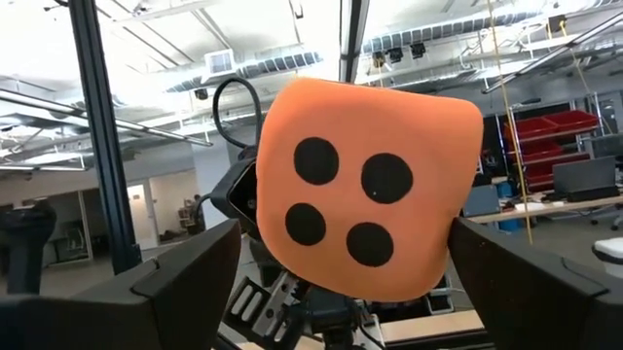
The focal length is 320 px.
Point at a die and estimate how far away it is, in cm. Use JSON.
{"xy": [368, 154], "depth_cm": 10.3}
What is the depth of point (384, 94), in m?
0.101
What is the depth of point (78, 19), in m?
0.576
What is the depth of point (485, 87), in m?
4.853
